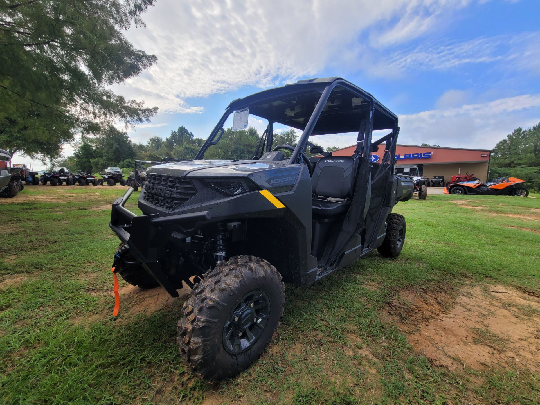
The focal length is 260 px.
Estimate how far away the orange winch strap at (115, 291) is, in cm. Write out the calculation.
Endpoints: (114, 267), (115, 316)
True size ≈ 39.6 cm
Apparent size = √((115 − 114)² + (316 − 267)²) = 49 px
Distance = focal length × true size ÷ apparent size = 260 × 39.6 ÷ 49 = 210.1 cm
